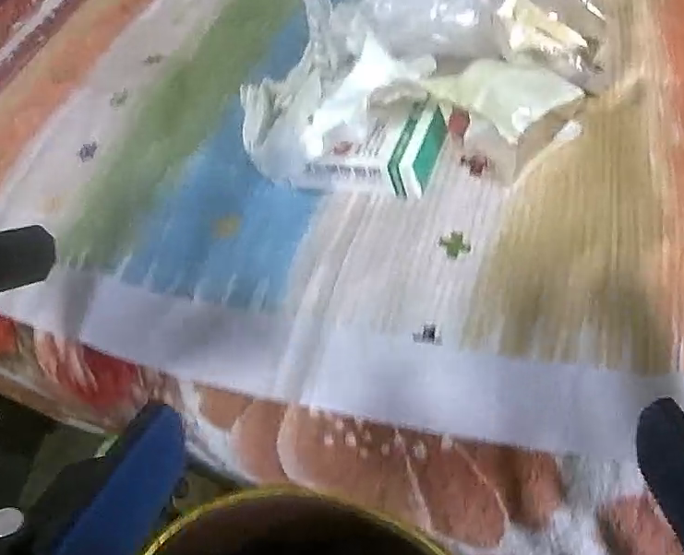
Comparing the green-white carton at <407, 151> with the bed at <379, 451>, the nearer to the camera is the bed.
From the viewpoint of this photo, the spot at pixel <477, 165> is 12.4in away.
Between the spot at pixel <439, 336> and the spot at pixel <592, 482>, the lens is nearest to the spot at pixel <592, 482>.
The estimated depth of the spot at pixel <571, 21> from the camera is 14.4in.
Relative to the camera, the spot at pixel <444, 122> sits at a depth of 12.6in.
A straight line from the spot at pixel <477, 165> to the bed at <379, 451> would be 6.6in long.
